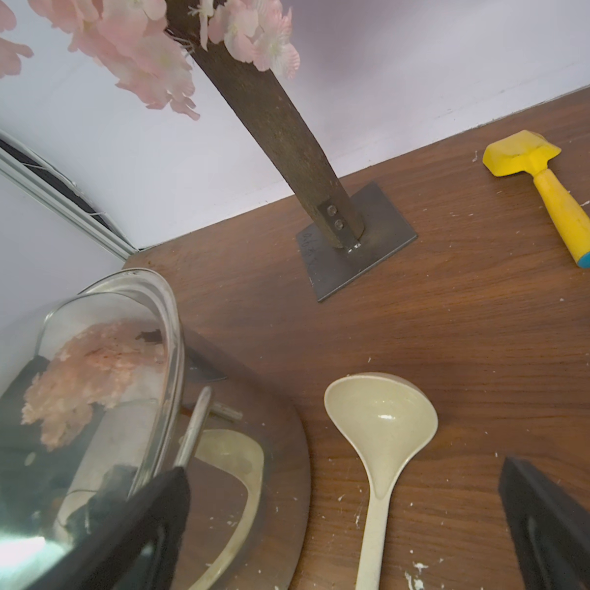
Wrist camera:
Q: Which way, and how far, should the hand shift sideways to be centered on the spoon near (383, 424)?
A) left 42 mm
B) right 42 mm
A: B
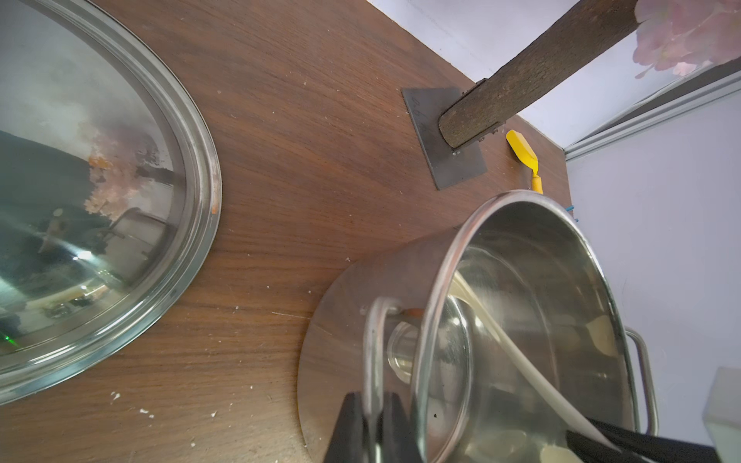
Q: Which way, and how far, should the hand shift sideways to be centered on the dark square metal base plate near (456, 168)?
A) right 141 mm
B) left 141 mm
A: A
